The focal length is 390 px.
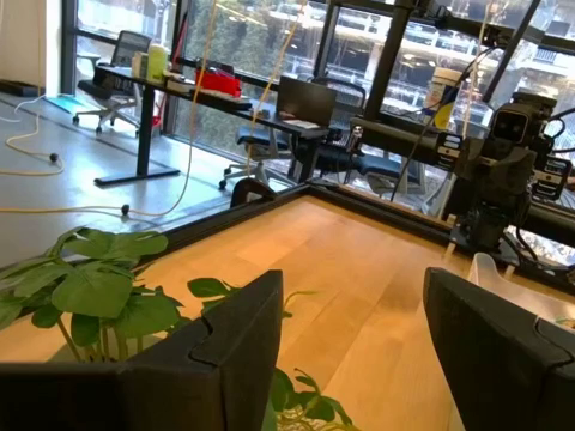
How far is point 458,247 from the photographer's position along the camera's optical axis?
2.351ft

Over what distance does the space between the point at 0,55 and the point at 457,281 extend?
5433 mm

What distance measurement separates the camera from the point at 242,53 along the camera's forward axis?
3.757m

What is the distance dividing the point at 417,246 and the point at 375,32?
123.32 inches

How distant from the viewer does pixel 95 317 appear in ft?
0.522

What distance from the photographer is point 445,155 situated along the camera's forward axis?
59.3 cm

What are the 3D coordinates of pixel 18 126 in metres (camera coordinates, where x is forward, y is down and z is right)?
(3.611, -0.801, -2.409)

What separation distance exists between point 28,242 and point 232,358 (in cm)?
230.4

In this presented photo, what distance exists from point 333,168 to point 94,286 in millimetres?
2764

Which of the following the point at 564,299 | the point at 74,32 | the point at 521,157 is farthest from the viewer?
the point at 74,32

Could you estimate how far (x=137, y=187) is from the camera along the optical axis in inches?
116.59

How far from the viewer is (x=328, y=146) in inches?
103.17

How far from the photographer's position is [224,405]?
5.8 centimetres

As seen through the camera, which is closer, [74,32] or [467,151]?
[467,151]

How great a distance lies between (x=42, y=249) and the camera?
1.938m

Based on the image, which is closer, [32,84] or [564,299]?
[564,299]

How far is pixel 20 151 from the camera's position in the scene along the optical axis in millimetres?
3083

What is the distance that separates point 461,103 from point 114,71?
234.7cm

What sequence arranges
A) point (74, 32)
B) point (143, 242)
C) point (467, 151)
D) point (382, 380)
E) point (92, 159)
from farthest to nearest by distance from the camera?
point (74, 32)
point (92, 159)
point (467, 151)
point (382, 380)
point (143, 242)

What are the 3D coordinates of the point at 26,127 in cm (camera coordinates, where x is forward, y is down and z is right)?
(363.2, -79.6, -234.9)

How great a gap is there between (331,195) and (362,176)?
2282 mm

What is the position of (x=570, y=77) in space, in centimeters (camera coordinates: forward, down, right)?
(286.7, -107.6, 220.3)

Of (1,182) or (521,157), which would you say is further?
(1,182)
